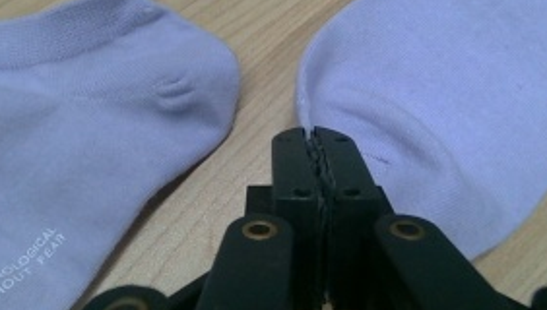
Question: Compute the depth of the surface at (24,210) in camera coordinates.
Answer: 12.3 cm

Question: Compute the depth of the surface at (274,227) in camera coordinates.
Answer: 7.2 cm

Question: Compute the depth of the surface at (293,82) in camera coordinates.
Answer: 14.5 cm

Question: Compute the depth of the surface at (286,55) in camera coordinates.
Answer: 14.9 cm

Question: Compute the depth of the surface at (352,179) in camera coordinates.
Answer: 8.3 cm

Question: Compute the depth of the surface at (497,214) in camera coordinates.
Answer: 11.6 cm

